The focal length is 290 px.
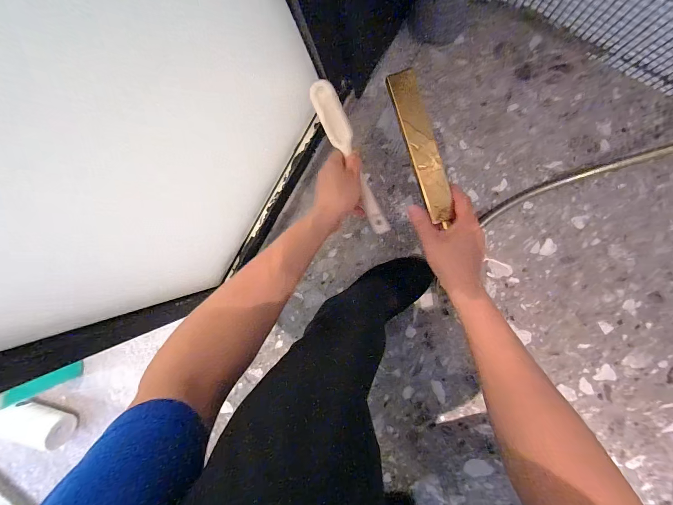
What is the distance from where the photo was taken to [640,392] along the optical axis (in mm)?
484

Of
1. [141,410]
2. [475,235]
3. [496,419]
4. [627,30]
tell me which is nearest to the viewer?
[141,410]

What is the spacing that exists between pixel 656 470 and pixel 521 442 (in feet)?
1.685

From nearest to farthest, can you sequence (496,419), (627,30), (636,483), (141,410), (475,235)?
(141,410) < (496,419) < (475,235) < (627,30) < (636,483)

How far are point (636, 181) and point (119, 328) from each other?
0.768 m

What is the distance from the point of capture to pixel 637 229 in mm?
466

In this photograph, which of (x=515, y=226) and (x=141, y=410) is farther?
(x=515, y=226)

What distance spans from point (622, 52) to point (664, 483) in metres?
0.712

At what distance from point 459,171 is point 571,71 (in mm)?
240

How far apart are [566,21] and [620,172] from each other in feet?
0.814

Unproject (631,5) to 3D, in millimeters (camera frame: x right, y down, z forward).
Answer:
(381, -320, 372)

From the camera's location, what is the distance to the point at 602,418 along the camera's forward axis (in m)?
0.491

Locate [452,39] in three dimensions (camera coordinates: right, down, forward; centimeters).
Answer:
(20.2, -37.1, 50.2)

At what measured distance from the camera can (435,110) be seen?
505 mm

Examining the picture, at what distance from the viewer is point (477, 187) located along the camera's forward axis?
0.497m

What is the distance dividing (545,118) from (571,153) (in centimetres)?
7.3

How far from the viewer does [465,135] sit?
0.500m

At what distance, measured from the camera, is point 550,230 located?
0.483 metres

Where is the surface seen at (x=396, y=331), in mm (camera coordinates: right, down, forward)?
(112, 147, 539)

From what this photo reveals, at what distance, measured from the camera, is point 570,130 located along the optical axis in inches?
19.03

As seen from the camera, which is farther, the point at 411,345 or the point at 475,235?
the point at 411,345

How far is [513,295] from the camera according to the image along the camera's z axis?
0.496 m

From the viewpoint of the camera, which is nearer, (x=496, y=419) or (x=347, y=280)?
(x=496, y=419)
